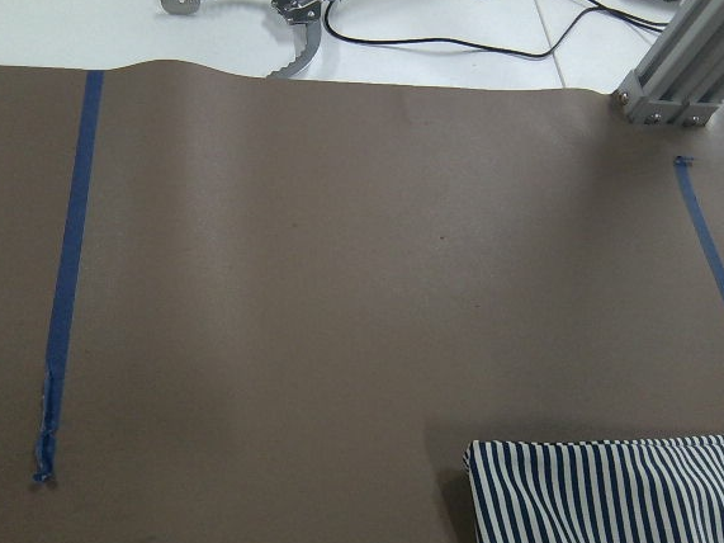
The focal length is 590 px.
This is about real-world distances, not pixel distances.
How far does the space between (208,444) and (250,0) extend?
458 millimetres

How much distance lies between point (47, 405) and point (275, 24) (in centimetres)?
42.2

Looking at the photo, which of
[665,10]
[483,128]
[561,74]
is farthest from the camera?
[665,10]

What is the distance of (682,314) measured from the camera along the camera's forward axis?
14.37 inches

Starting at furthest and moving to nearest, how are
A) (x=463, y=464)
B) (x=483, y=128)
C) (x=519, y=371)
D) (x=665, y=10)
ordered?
(x=665, y=10)
(x=483, y=128)
(x=519, y=371)
(x=463, y=464)

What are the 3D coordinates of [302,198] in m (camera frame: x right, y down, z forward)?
(-0.036, -0.044, 0.360)

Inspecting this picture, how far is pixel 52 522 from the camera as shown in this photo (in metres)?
0.260

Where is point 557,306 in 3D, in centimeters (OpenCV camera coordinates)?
(11.7, 2.1, 35.3)

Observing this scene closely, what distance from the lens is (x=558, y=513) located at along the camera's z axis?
290mm

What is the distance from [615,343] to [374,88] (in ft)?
0.754

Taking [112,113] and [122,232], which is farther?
[112,113]

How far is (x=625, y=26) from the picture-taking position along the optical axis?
664mm

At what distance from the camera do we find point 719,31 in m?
0.365

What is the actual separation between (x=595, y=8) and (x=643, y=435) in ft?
1.753

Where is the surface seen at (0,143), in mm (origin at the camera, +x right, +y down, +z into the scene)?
(-209, -74, 344)

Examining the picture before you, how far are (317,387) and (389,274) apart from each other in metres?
0.080

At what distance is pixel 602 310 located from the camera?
1.172 ft

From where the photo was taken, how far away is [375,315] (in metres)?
0.332

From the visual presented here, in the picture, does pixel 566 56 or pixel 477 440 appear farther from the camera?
pixel 566 56

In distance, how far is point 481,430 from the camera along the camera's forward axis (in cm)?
31.1

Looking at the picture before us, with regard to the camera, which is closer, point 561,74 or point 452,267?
point 452,267

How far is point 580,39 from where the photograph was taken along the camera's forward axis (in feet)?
2.106

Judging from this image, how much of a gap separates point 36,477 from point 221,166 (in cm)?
19.3
